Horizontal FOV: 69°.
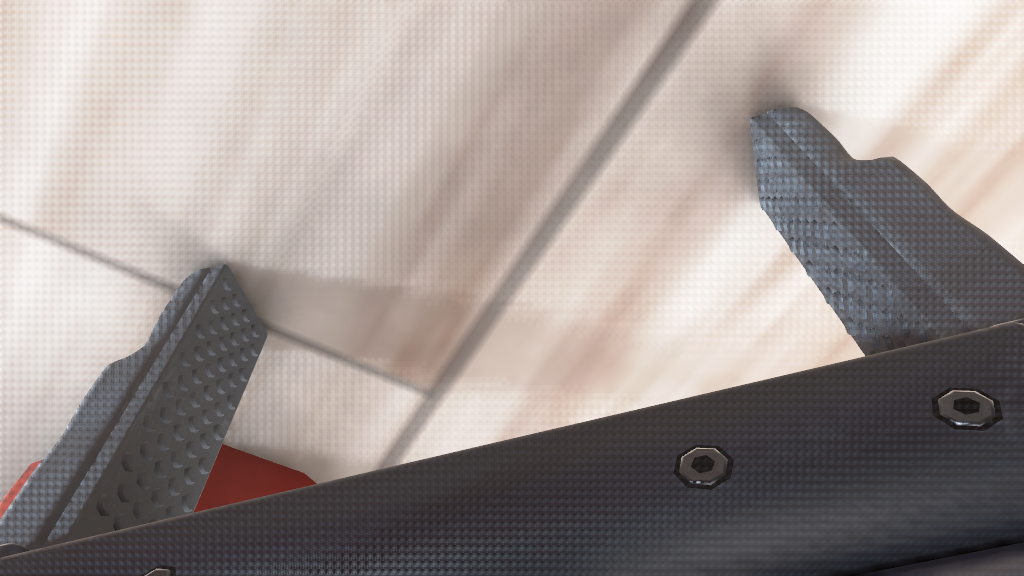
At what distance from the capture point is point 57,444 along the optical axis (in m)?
0.117

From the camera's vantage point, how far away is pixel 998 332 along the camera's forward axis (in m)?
0.063

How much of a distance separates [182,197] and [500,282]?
2.66 inches

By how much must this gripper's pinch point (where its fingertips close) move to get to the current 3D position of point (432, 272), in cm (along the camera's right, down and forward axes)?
(-1.3, 0.8, 0.5)

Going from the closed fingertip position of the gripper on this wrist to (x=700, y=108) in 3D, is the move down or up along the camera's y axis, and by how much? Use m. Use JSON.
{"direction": "up", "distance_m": 0.023}

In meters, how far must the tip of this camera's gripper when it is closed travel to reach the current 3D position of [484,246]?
0.003

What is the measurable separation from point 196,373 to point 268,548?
77 mm

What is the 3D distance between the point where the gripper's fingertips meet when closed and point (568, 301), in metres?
0.025

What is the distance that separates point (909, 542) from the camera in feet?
0.166

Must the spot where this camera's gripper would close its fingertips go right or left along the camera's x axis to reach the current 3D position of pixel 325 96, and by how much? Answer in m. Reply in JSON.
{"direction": "left", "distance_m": 0.030}

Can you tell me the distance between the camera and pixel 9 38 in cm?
13.2

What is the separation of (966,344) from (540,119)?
0.308ft

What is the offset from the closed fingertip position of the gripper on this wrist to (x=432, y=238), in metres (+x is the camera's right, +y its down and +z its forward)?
(-0.012, 0.001, 0.001)

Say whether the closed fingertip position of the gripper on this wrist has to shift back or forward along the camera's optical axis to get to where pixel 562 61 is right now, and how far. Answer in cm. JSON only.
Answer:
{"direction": "back", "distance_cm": 1.9}

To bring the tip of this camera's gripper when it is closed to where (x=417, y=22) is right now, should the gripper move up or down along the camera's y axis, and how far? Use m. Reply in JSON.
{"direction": "up", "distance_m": 0.036}

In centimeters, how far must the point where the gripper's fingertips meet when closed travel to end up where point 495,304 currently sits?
1.8

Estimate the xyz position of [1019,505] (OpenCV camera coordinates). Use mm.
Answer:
(35, 15, 50)

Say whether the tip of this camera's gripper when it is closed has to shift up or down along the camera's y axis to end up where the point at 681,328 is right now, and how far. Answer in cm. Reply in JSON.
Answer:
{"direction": "down", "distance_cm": 2.1}

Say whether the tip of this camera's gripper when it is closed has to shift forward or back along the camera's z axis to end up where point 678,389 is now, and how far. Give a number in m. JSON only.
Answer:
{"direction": "forward", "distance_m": 0.025}

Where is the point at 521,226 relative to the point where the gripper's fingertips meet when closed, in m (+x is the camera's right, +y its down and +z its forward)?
(0.007, -0.001, 0.000)
